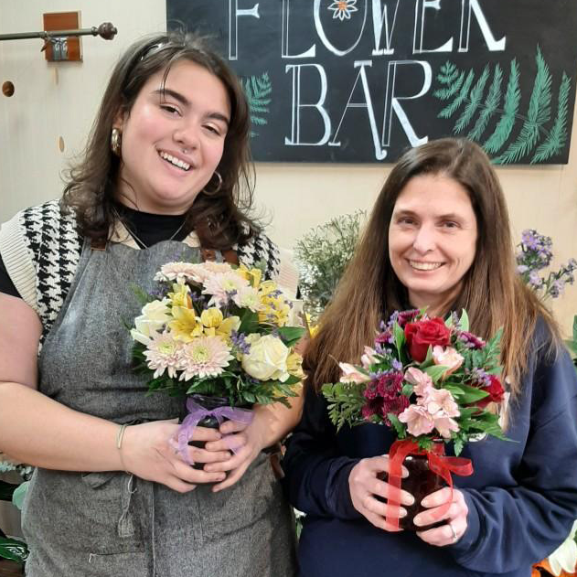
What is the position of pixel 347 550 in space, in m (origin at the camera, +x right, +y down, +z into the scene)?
(0.11, 0.50, 1.06)

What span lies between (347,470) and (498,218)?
22.7 inches

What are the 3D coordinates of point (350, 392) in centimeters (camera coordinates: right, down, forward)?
(10, 17, 90)

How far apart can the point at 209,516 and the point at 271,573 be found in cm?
22

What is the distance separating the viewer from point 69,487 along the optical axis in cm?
99

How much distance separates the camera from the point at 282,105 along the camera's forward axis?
229cm

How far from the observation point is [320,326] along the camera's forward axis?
130 cm

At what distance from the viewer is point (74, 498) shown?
990mm

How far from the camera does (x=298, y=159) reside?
2.34 metres

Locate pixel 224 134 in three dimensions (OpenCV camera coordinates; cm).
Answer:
(-13, -31, 111)

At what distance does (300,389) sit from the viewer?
1154mm

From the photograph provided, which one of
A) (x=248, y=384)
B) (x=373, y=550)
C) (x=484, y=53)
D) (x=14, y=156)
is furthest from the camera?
(x=14, y=156)

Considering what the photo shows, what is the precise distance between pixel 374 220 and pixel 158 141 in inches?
19.2

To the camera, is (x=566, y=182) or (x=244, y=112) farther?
(x=566, y=182)

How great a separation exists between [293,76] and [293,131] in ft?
0.72

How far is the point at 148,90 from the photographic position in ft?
3.37

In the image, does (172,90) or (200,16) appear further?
(200,16)

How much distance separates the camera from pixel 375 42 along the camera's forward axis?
2.17 m

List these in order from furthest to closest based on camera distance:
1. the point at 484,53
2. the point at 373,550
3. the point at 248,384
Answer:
the point at 484,53 → the point at 373,550 → the point at 248,384

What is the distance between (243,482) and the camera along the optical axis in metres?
1.07

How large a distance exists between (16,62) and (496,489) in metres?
2.61

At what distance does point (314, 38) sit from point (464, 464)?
6.07 ft

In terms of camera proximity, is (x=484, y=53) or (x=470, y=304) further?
(x=484, y=53)
